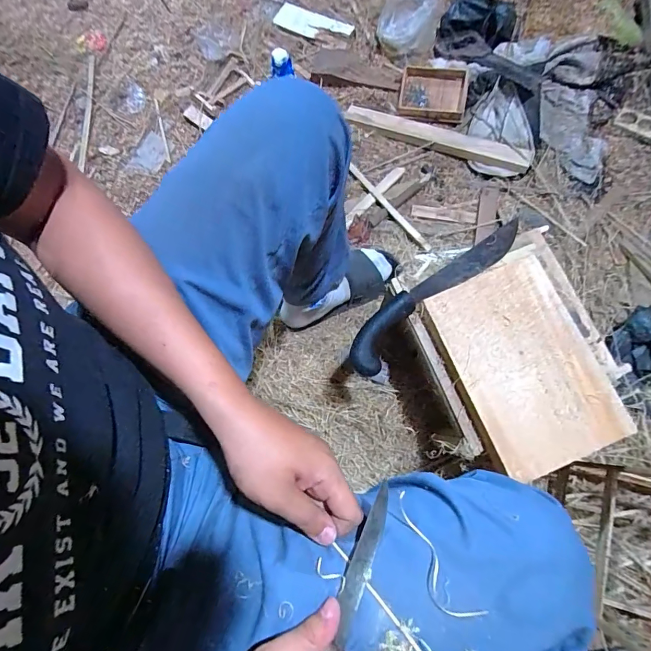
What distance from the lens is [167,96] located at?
1.02 metres

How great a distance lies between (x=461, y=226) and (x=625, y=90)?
1.894 ft

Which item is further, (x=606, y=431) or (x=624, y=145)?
(x=624, y=145)

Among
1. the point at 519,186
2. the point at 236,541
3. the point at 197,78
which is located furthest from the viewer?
the point at 197,78

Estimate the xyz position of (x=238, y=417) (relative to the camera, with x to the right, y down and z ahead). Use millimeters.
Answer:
(-67, 71, 308)

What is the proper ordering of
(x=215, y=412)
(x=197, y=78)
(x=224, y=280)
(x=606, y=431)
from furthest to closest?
1. (x=197, y=78)
2. (x=606, y=431)
3. (x=224, y=280)
4. (x=215, y=412)

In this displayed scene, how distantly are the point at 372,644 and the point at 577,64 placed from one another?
1.25 meters

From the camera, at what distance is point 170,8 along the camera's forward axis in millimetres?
1115

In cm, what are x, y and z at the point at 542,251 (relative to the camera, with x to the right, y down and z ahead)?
(35.9, -12.2, 65.9)

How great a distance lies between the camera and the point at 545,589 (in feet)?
0.93

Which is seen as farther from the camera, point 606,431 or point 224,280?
point 606,431

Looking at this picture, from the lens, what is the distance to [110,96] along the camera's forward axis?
3.368ft

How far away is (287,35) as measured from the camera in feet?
3.60

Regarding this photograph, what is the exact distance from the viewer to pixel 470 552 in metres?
0.29

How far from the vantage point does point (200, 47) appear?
1.06m

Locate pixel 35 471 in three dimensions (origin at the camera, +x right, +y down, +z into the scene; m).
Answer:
(-0.142, 0.072, 0.199)

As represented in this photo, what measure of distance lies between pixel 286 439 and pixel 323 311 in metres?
0.51

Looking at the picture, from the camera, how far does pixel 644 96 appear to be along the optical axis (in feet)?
3.33

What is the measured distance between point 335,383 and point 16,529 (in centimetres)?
64.3

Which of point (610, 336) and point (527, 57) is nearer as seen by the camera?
point (610, 336)

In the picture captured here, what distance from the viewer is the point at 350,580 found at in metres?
0.30

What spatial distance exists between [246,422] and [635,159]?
1.21 metres

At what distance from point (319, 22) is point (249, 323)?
100.4 cm
